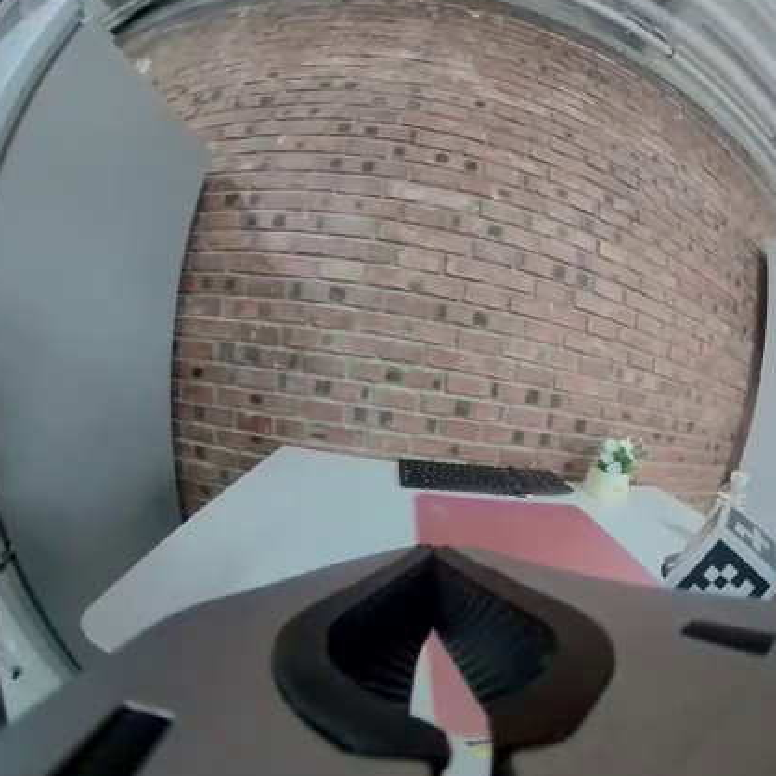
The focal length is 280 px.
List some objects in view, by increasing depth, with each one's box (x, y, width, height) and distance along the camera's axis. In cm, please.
pink desk mat: [416, 494, 241, 243], 47.7 cm
black keyboard: [399, 459, 173, 37], 62.6 cm
white flower pot: [583, 464, 48, 41], 66.0 cm

